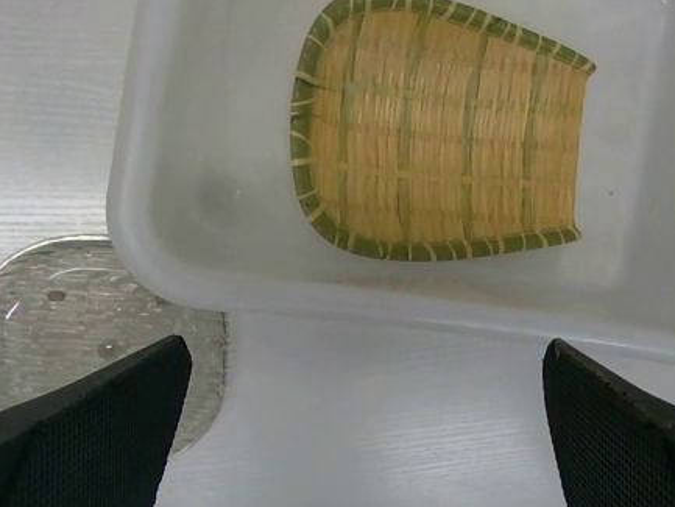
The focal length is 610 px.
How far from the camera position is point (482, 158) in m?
0.426

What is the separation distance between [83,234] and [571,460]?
1.122 ft

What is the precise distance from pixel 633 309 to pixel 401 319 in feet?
0.799

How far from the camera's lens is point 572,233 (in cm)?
43.4

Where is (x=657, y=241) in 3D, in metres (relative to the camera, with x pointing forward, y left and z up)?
(0.454, -0.247, 0.010)

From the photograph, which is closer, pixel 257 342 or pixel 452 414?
pixel 257 342

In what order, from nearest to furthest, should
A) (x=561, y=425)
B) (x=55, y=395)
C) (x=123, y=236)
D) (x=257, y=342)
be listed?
(x=55, y=395)
(x=561, y=425)
(x=123, y=236)
(x=257, y=342)

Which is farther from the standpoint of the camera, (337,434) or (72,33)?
(337,434)

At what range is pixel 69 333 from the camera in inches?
15.31

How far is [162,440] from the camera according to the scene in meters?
0.134

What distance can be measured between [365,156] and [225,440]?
0.696 feet

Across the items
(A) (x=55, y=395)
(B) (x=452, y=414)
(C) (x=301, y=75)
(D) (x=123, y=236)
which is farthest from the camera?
(B) (x=452, y=414)

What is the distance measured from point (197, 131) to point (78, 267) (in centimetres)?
11.1

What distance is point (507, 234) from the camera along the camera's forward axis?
16.66 inches

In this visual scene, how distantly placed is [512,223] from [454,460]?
18.3 centimetres

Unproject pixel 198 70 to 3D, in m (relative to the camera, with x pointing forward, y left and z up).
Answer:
(0.398, 0.087, 0.115)

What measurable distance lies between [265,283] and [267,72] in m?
0.177

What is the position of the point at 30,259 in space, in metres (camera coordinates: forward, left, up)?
(0.382, 0.184, -0.004)

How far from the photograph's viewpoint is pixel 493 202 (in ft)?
1.397

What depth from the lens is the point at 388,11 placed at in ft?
1.283

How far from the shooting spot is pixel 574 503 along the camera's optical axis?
11.7 centimetres

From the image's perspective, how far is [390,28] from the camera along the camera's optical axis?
395 millimetres
